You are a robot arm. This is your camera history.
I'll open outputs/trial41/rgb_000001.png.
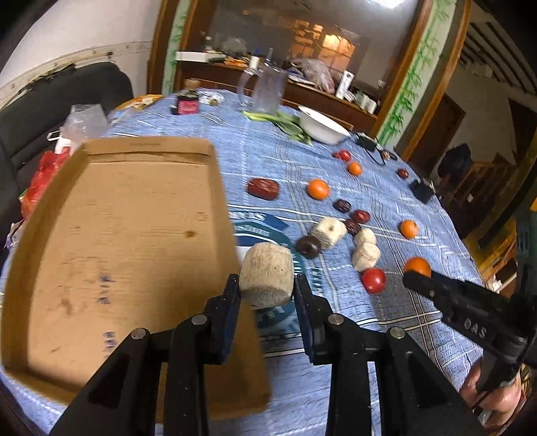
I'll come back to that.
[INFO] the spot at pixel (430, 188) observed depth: 439 mm
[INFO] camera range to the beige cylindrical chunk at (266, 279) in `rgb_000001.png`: 106 mm
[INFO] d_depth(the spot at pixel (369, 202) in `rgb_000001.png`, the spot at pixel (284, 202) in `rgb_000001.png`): 55 mm
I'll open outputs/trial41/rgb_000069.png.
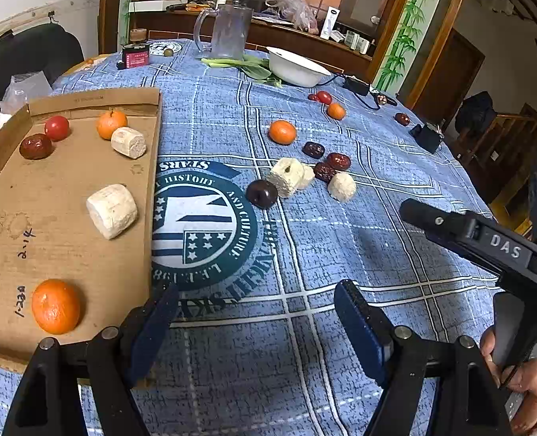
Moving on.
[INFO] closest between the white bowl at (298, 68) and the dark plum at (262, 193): the dark plum
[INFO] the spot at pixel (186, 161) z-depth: 235 mm
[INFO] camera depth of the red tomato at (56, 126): 181 mm
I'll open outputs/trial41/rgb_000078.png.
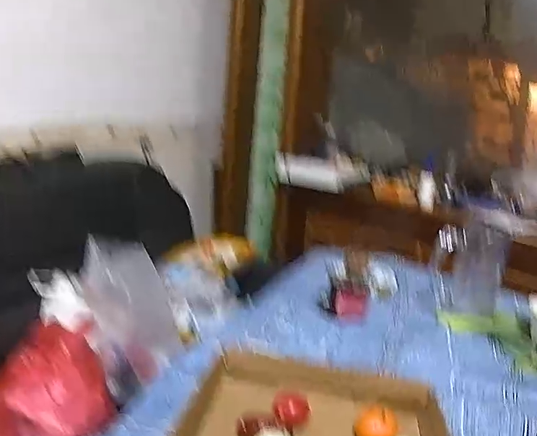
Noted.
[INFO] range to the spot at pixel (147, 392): 376 mm
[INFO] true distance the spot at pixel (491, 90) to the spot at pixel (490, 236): 873 mm
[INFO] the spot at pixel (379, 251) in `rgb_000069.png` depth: 223 mm
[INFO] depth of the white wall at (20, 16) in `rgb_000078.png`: 1099 mm
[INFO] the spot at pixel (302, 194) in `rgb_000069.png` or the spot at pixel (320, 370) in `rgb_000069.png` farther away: the spot at pixel (302, 194) in `rgb_000069.png`
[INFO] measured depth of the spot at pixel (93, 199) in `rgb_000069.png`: 136 mm
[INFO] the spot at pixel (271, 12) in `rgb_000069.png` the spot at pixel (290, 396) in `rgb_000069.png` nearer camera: the spot at pixel (290, 396) in `rgb_000069.png`
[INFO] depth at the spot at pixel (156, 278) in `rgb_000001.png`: 155 mm
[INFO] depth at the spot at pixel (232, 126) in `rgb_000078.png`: 1624 mm
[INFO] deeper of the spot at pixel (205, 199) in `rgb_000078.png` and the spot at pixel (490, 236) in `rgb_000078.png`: the spot at pixel (205, 199) in `rgb_000078.png`
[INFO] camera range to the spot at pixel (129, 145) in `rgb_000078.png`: 1489 mm
